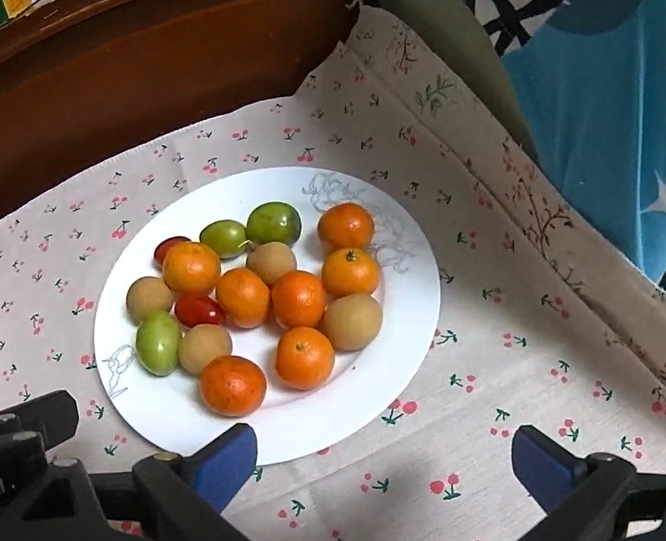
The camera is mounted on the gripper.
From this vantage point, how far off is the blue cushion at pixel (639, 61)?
0.126m.

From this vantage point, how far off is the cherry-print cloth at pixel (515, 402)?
0.208m.

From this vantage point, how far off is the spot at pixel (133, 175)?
0.363m.

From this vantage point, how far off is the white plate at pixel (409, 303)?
0.244m.

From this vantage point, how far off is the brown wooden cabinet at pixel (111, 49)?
0.330m.

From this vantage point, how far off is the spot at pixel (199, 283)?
0.255m.

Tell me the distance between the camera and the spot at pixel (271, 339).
0.247m.

